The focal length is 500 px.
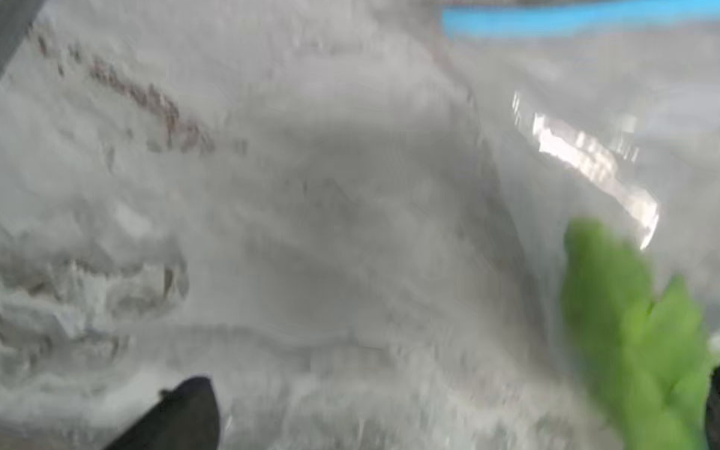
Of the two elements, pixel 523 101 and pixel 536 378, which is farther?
pixel 523 101

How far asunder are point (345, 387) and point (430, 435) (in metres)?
0.035

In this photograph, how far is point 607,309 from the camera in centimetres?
14.7

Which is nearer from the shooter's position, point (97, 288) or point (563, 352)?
point (563, 352)

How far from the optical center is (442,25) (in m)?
0.250

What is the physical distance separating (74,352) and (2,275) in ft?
0.139

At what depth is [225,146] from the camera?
0.787ft

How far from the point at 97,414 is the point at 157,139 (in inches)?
3.95

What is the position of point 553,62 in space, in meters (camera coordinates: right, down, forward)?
(0.100, -0.078, 0.238)

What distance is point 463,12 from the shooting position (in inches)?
9.84

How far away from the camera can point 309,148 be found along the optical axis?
0.776ft

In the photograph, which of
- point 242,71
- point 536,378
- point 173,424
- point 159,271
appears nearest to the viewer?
point 173,424

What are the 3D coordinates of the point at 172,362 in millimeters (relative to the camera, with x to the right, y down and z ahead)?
(-65, 44, 217)

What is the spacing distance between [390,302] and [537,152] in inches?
3.63

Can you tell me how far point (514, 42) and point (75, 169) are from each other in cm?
20.7

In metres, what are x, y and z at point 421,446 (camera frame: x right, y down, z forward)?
(0.025, 0.073, 0.200)

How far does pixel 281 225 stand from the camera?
22.8 cm

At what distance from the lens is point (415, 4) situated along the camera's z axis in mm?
255

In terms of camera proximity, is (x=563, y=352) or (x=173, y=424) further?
(x=563, y=352)

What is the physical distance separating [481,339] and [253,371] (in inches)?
3.42

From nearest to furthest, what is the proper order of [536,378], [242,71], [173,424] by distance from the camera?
[173,424] → [536,378] → [242,71]

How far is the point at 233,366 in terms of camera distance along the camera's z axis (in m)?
0.215

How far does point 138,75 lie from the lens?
254 millimetres
